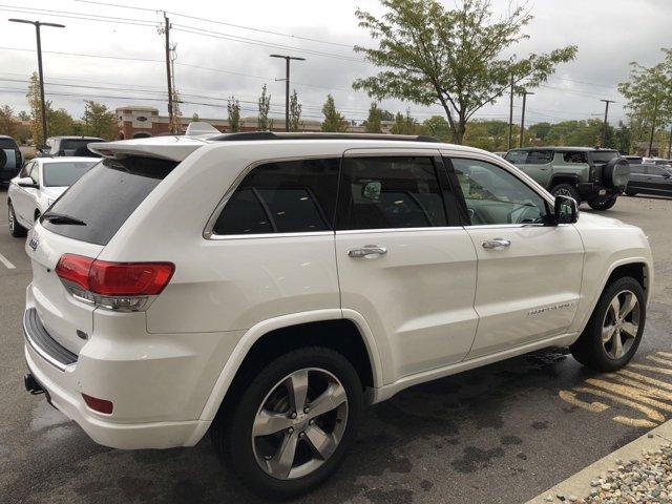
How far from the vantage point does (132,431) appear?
2.28 metres

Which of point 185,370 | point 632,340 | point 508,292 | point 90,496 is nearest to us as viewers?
point 185,370

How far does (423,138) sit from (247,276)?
1.53 m

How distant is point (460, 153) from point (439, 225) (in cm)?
51

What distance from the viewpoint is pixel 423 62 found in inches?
715

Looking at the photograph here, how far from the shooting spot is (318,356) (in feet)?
8.62

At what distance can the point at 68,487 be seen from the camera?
2791mm

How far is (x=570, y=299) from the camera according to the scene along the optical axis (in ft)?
12.4

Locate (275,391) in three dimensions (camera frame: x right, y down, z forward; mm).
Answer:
(-282, 650, 2609)

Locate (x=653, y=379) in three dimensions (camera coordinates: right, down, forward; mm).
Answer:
(2412, 969, 4242)

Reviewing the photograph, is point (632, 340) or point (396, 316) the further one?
point (632, 340)

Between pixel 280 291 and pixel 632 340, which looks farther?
pixel 632 340

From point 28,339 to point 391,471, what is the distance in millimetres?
1988

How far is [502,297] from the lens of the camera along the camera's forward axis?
132 inches

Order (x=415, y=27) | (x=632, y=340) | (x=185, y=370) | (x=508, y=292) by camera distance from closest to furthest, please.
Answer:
(x=185, y=370), (x=508, y=292), (x=632, y=340), (x=415, y=27)

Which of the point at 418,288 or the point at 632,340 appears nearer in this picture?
the point at 418,288

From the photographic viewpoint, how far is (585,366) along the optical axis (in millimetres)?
4441

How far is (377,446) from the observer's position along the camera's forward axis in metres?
3.22

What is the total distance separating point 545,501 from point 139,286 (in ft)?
6.95

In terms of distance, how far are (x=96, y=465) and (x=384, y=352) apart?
1.67 m

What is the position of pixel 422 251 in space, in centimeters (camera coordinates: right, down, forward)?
(46, 0, 295)

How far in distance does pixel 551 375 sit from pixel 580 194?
12.9 meters

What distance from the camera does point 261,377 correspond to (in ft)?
8.12
